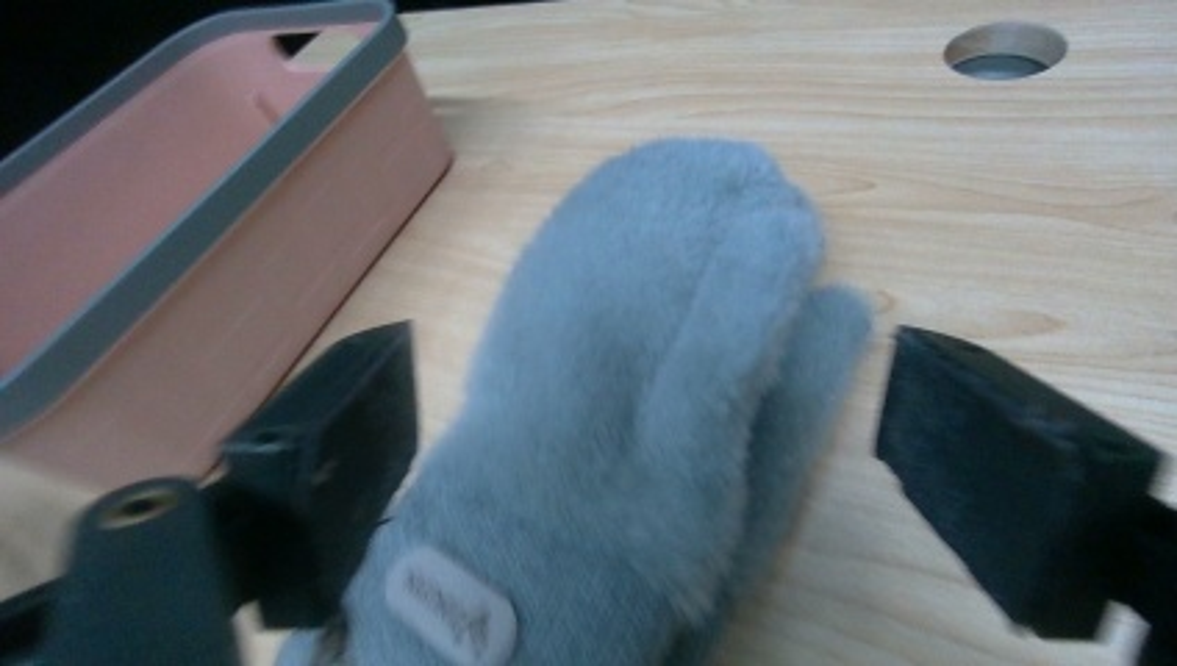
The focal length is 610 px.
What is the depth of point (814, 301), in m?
0.210
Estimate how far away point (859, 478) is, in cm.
19.1
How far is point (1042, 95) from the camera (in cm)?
26.9
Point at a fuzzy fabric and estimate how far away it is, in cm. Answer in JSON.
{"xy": [603, 492], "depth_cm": 14.6}
